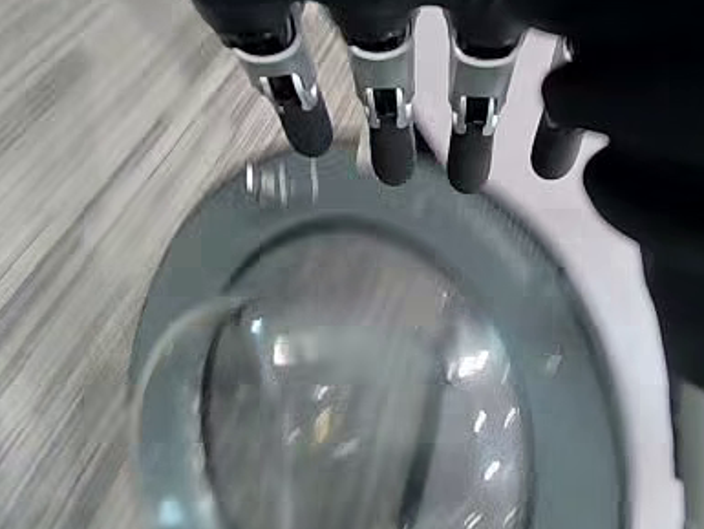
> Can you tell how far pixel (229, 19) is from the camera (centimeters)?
10.2 cm
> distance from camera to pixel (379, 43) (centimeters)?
12.7 cm
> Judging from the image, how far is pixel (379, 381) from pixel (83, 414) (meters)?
0.593 m
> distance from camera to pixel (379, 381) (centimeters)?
26.2 cm
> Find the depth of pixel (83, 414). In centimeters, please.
74.2 cm
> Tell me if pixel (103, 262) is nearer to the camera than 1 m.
yes
